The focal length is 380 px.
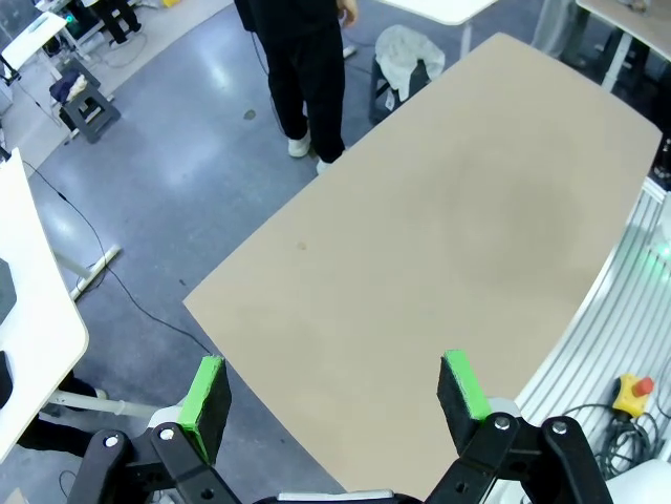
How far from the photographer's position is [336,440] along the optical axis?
0.600 metres

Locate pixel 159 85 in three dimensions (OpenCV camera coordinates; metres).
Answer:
(-1.394, -1.384, 2.605)

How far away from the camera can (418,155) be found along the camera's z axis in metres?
0.814

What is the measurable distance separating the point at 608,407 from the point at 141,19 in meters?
5.042

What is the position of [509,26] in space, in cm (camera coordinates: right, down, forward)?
(133.1, -176.5, 230.0)

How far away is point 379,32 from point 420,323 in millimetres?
2502

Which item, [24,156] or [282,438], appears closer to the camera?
[282,438]

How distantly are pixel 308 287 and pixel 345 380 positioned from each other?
191 millimetres

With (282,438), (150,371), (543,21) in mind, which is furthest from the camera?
(543,21)

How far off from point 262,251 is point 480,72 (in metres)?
0.750

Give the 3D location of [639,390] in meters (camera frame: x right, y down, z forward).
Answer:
(0.631, 0.271, 0.570)

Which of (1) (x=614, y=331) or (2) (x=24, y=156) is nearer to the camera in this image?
(1) (x=614, y=331)

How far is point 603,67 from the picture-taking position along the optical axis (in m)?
2.061

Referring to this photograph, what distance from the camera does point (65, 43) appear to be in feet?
9.591

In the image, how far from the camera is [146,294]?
5.961 feet

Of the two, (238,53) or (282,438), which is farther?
(238,53)

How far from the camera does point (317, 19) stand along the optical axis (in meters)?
1.101

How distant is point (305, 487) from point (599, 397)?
1.164 m

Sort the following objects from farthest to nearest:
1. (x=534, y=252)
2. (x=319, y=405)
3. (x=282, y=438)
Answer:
1. (x=282, y=438)
2. (x=534, y=252)
3. (x=319, y=405)

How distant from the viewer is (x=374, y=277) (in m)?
0.713

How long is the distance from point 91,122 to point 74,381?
2.093 m

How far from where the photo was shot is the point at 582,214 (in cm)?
69.6

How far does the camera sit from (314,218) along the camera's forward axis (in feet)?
2.578
